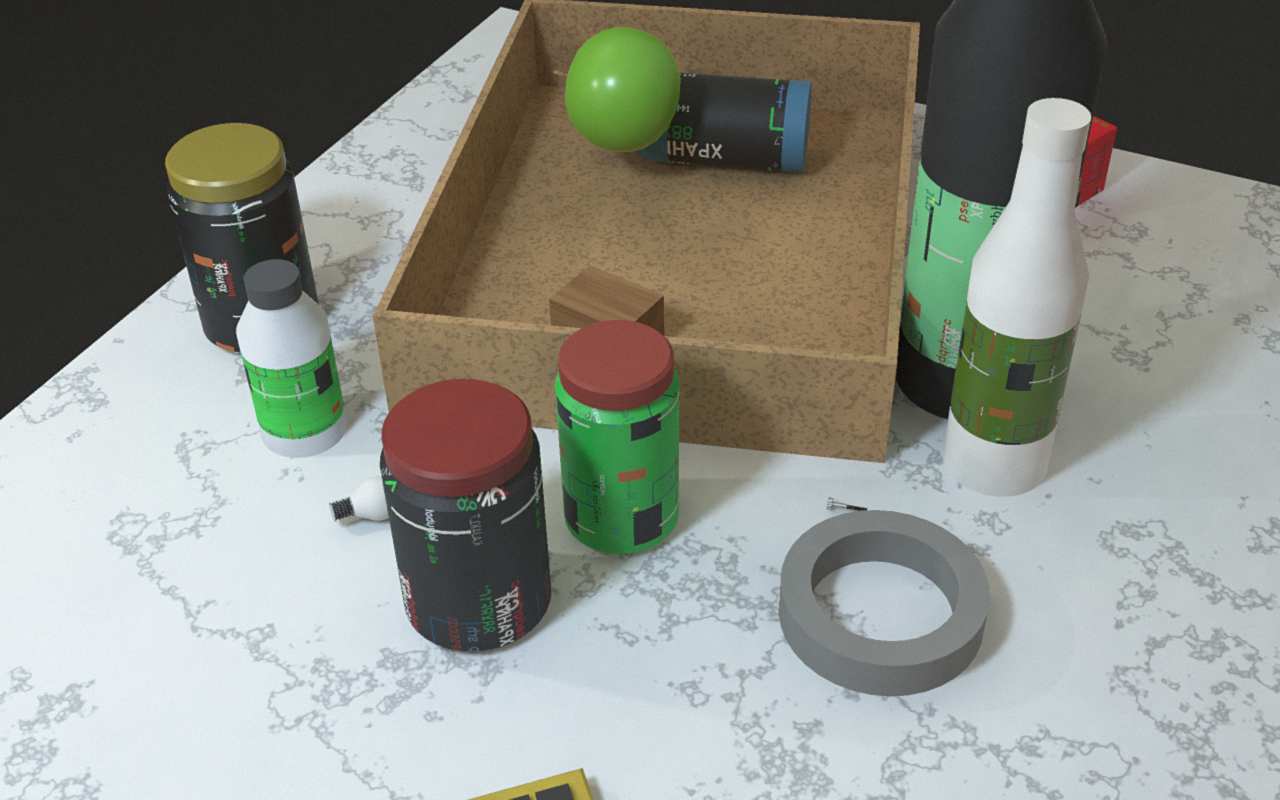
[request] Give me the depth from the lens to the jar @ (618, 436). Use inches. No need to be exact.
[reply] about 31 in
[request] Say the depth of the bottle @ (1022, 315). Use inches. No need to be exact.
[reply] about 31 in
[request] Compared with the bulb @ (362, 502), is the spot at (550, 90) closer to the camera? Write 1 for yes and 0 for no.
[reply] 0
